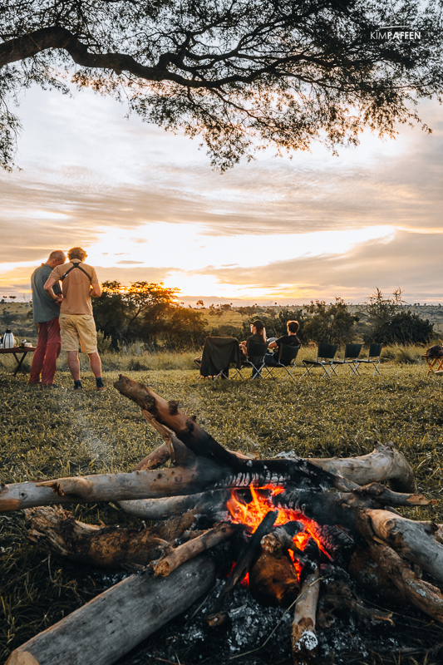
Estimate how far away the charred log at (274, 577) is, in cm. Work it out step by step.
Edges: (277, 549), (277, 606)
Real size ≈ 23.6 cm
Size in pixels = 606 − 549 = 57 px
Focal length ≈ 470 px
Depth = focal length × real size / size in pixels = 470 × 23.6 / 57 = 194.6 cm
